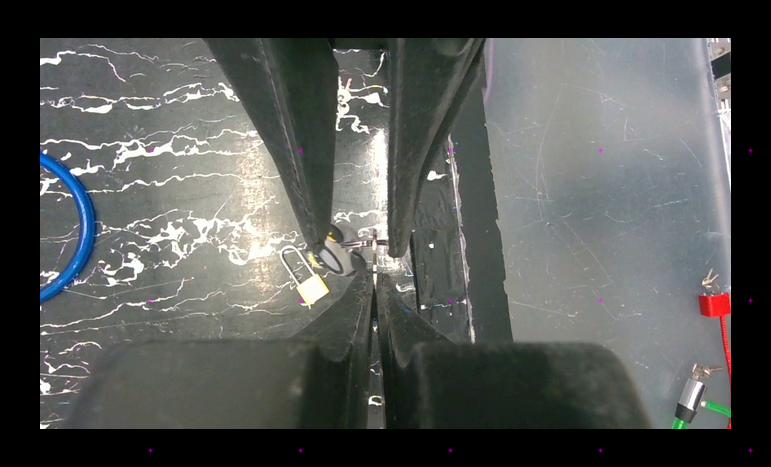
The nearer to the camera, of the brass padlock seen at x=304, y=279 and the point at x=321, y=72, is the point at x=321, y=72.
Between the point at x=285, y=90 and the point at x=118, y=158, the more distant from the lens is the point at x=118, y=158.
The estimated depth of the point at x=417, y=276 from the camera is 44.5 cm.
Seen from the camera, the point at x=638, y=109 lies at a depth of 51.3 cm.
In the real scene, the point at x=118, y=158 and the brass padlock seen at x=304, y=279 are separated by 24.9 cm, point to point.
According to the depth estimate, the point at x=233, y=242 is 40.9 cm from the camera.
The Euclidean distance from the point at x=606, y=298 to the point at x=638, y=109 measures 28.2 cm.
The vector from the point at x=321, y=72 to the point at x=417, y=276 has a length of 34.3 cm.
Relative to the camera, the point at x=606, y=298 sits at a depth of 48.4 cm.
